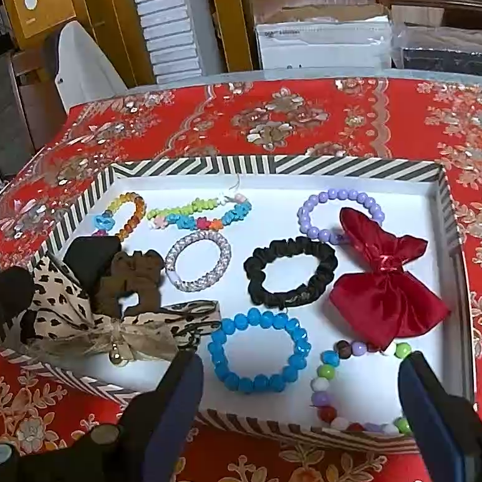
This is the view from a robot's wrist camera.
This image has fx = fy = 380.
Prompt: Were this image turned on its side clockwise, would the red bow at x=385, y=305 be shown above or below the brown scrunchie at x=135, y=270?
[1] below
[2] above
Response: [1] below

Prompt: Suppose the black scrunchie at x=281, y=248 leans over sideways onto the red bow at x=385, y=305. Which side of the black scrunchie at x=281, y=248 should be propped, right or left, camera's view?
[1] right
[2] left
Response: [1] right

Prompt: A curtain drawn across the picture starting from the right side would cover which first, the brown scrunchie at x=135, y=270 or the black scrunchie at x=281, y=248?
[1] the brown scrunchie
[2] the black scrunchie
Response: [2] the black scrunchie

